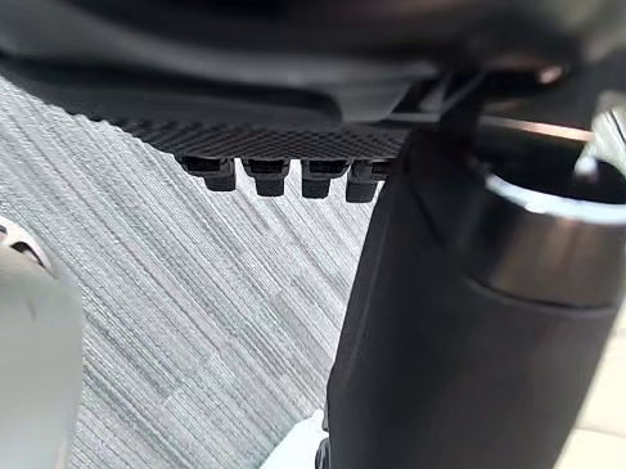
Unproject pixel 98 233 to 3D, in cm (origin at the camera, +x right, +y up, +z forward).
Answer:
(-30.9, 0.2, 54.3)

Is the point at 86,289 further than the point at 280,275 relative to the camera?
No

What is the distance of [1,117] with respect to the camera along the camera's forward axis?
1.635 feet

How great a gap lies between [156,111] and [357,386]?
0.06 meters

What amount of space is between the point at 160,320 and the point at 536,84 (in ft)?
1.98

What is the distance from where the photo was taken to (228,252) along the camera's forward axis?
2.085 feet

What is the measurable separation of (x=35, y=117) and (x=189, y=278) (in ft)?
1.00

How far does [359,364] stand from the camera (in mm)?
63

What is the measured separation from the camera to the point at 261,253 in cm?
66.4

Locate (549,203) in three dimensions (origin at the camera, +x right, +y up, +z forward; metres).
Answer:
(0.028, 0.004, 0.046)

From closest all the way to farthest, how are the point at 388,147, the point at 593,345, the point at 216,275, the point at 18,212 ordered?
the point at 593,345
the point at 388,147
the point at 18,212
the point at 216,275

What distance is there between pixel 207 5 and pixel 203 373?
2.043 ft

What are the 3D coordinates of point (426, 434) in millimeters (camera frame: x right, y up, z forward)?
(16, -29, 56)

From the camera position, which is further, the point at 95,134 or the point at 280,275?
the point at 280,275

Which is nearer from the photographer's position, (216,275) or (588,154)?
(588,154)

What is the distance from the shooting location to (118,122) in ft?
0.23

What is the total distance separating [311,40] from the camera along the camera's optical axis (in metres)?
0.05

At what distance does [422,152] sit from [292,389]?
2.202 ft

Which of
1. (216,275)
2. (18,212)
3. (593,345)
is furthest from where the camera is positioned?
(216,275)

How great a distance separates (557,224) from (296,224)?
66.4 centimetres

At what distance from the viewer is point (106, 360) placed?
0.53 metres

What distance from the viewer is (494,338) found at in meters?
0.05

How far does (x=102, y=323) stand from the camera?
0.53 meters
